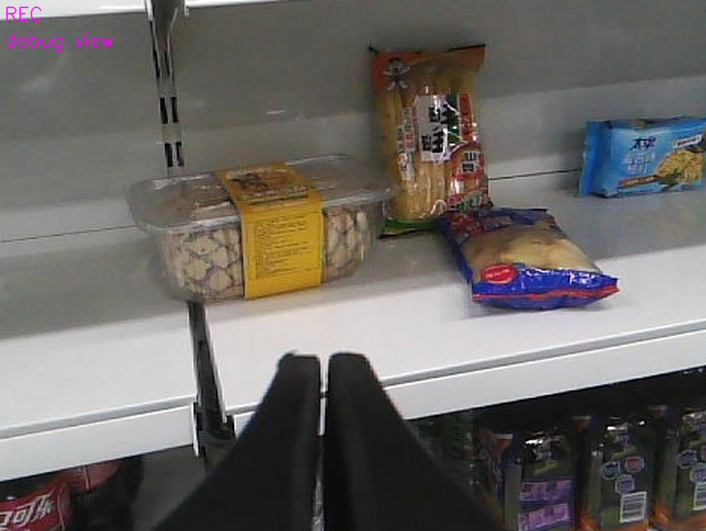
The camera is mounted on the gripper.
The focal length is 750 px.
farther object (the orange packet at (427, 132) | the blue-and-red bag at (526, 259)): orange packet
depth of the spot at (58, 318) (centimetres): 66.1
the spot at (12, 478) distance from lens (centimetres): 51.5
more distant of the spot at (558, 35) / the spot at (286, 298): spot at (558, 35)
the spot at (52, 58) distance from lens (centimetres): 74.4
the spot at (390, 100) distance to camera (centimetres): 80.0
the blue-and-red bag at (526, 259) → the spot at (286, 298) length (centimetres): 21.2
